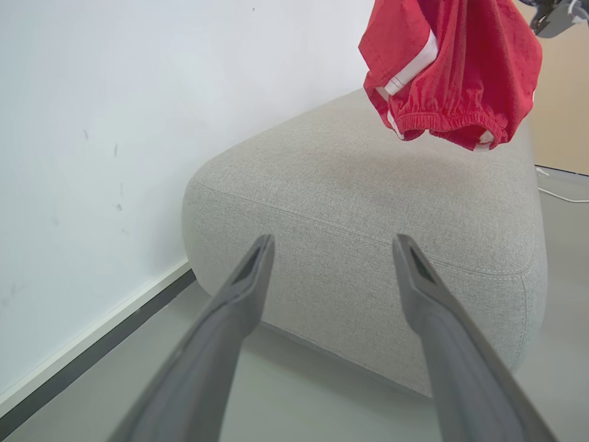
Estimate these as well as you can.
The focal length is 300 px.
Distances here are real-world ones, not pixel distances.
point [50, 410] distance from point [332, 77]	109.8 cm
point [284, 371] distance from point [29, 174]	48.6 cm
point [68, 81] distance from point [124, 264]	31.0 cm
